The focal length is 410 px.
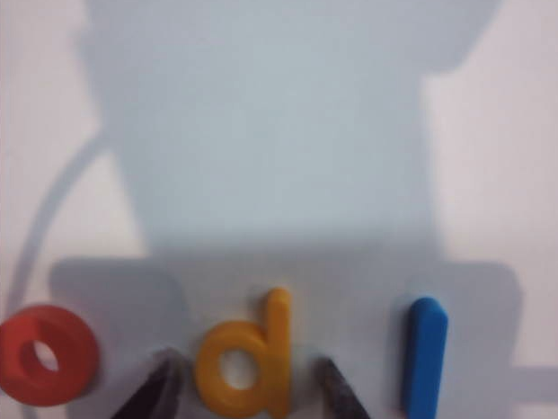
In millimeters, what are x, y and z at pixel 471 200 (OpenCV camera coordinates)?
(42, -2, 89)

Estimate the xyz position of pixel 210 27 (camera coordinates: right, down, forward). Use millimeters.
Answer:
(-14, -36, 83)

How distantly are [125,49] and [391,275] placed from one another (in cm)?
7.5

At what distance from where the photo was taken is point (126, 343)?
0.101 meters

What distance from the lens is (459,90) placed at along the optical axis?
0.083 m

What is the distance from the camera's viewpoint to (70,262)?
3.79 inches

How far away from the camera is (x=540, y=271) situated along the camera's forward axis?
9.2 cm

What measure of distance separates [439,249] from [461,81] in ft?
0.119

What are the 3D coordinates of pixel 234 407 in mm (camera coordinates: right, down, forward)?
(-10, 47, 98)

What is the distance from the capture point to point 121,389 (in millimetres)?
104

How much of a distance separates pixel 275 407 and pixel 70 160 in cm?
7.3

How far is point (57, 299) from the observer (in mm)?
99

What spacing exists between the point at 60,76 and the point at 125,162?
0.070ft

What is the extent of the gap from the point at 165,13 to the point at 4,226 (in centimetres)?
6.0

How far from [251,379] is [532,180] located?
0.258ft

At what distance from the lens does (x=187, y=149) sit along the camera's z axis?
8.9 centimetres

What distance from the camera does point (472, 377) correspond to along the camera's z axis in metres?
0.099

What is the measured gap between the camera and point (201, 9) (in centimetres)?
8.2
